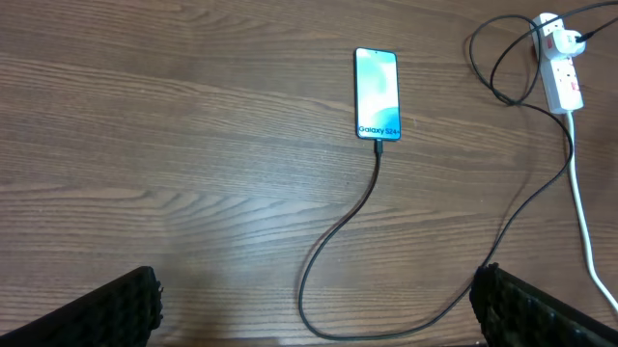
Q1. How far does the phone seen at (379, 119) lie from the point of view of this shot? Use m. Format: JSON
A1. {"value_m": 0.506}

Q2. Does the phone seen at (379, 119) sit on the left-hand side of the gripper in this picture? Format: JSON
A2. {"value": false}

